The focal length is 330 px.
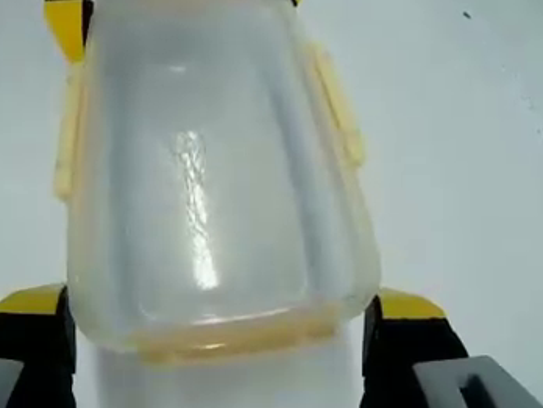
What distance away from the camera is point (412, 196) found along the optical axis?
0.672 feet

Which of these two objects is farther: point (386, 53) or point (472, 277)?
point (386, 53)

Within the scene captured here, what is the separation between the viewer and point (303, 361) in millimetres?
164

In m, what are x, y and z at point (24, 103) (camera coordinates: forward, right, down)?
(0.181, -0.176, -0.067)

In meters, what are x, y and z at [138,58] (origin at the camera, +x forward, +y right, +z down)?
(0.149, -0.068, -0.075)

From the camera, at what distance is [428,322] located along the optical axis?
88mm

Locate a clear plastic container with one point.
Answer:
(209, 172)

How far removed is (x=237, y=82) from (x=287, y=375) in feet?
0.511

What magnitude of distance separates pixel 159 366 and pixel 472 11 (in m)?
0.466

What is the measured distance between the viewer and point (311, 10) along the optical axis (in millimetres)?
249

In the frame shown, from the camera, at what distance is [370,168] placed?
0.206 meters

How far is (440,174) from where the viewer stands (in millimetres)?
214

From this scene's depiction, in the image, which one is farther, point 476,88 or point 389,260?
point 476,88

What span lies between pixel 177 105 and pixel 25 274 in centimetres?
13.2

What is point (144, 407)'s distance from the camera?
5.59 inches

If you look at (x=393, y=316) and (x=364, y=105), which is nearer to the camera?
(x=393, y=316)

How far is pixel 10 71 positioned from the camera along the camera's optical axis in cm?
18.7

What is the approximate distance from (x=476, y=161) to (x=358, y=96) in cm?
11.1
